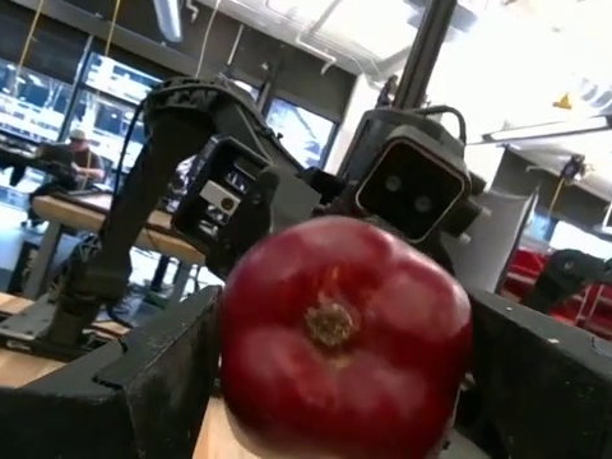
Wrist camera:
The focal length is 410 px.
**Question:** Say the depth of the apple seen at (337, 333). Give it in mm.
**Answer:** Approx. 82 mm

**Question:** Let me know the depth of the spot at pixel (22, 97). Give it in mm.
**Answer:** Approx. 3922 mm

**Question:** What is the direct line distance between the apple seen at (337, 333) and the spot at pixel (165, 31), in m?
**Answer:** Approx. 4.802 m

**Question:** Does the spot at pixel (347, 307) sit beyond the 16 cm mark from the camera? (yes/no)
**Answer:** No

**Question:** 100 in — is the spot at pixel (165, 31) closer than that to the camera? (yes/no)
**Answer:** No

